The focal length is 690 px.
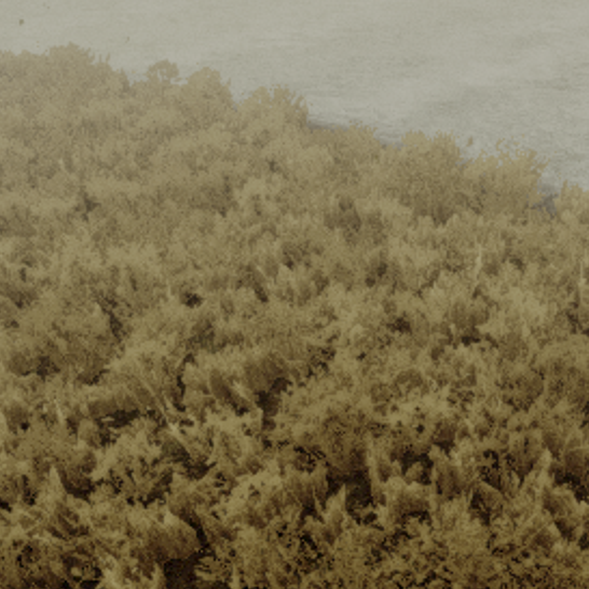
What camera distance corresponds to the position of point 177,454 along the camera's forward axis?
484 cm

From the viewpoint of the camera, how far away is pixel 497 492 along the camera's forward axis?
3793 millimetres

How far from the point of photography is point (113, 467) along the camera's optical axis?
4.46 m

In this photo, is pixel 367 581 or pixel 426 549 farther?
pixel 367 581

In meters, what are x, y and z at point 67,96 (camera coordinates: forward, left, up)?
(9.89, 2.83, 2.55)

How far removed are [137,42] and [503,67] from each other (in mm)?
8485

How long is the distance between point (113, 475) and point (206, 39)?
12.6 metres

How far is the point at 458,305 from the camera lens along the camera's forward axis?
17.2 feet

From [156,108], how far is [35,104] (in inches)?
83.1

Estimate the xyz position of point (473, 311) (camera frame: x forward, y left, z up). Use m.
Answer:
(5.17, -1.40, -0.14)

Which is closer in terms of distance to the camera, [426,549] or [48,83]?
[426,549]

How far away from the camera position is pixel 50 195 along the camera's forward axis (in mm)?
8118

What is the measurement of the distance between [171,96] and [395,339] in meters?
6.48

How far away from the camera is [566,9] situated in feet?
45.7

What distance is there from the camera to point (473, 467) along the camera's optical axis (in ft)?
12.9

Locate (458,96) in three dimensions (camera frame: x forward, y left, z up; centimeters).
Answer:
(1032, -252, 297)

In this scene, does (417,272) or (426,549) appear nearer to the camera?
(426,549)

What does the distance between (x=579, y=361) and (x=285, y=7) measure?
1549 cm

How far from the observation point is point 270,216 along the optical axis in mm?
7028

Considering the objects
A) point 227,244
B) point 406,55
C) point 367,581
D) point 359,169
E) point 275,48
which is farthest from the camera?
point 275,48

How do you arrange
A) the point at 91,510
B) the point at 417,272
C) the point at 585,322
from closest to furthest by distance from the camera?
the point at 91,510 < the point at 585,322 < the point at 417,272

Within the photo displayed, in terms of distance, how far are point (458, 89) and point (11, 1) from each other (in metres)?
17.5

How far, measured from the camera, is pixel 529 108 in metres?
9.51
